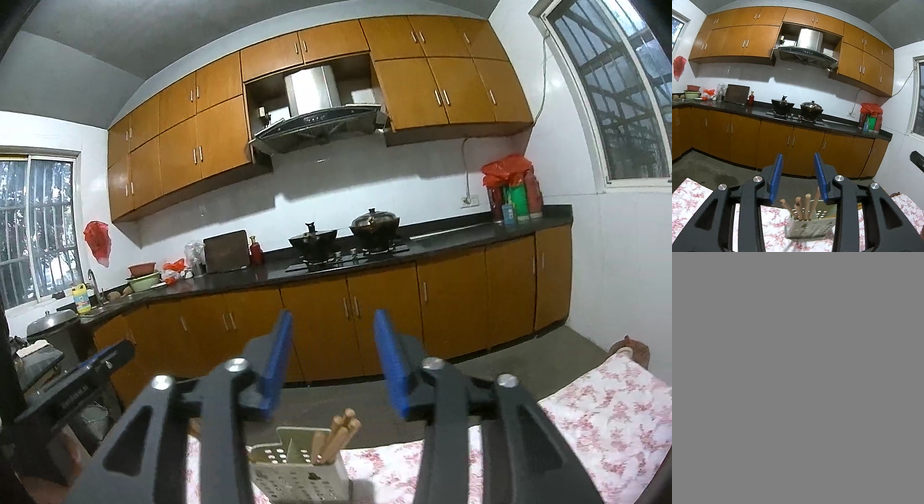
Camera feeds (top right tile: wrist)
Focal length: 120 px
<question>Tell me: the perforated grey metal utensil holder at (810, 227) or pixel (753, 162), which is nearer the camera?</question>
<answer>The perforated grey metal utensil holder at (810, 227), it seems.</answer>
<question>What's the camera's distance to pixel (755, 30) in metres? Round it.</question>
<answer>Pixel (755, 30) sits about 1.2 m away.</answer>
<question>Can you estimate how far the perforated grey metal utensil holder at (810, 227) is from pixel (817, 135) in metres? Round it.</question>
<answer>~1.2 m</answer>
